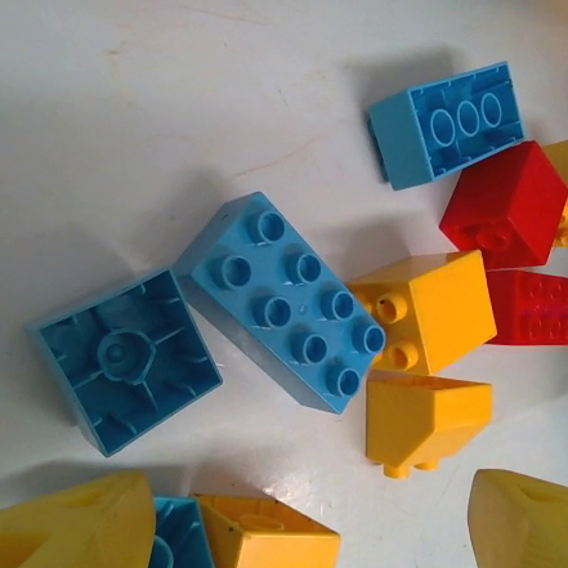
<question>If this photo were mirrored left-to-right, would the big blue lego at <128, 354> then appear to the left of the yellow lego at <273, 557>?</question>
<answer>no</answer>
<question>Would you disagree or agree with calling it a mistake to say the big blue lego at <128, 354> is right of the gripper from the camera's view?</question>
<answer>agree</answer>
